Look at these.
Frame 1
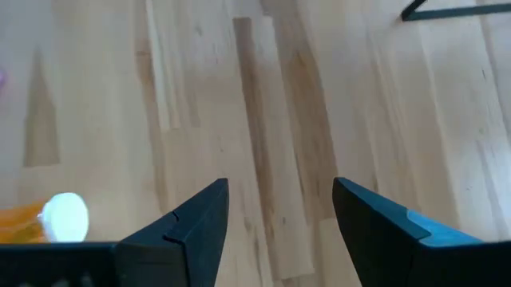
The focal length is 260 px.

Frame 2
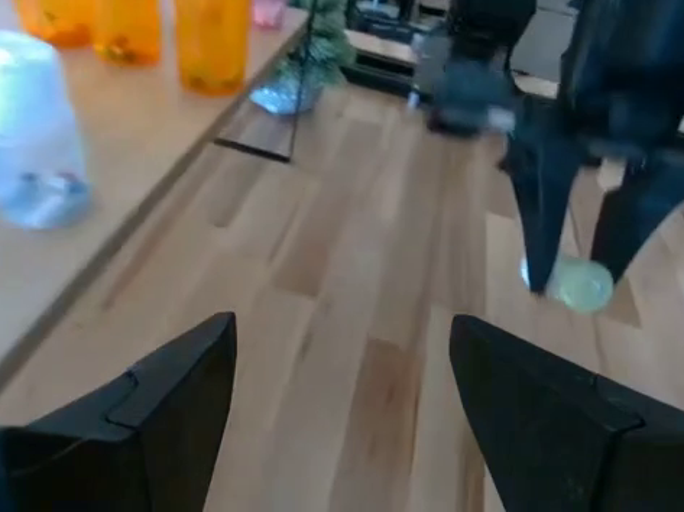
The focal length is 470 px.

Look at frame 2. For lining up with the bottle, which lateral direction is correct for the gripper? left
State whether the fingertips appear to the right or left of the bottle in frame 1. right
